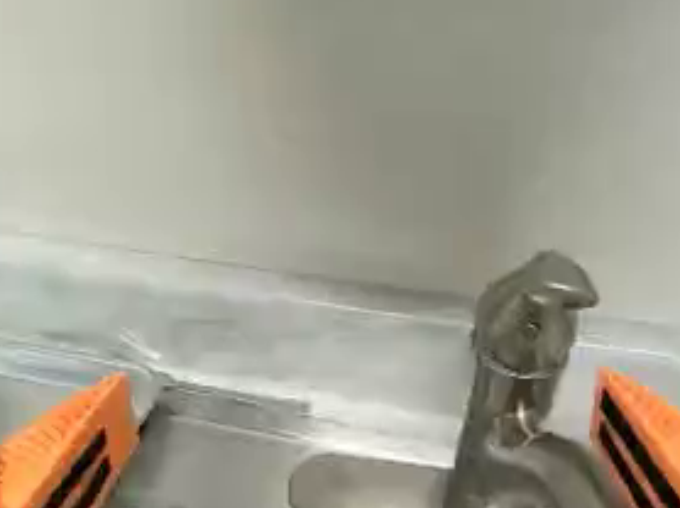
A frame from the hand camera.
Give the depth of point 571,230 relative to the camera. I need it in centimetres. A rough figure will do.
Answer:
36
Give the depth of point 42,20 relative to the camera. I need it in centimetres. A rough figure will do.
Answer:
37
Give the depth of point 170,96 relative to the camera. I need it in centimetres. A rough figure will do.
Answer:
38
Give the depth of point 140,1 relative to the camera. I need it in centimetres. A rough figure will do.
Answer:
35
